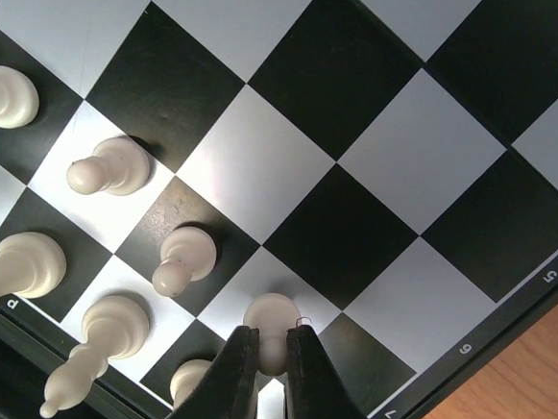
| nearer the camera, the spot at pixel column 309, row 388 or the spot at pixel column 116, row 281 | spot at pixel column 309, row 388 |
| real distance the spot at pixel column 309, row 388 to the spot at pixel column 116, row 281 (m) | 0.077 |
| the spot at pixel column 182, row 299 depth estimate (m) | 0.114 |
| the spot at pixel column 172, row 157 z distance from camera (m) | 0.103 |
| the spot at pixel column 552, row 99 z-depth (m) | 0.096 |
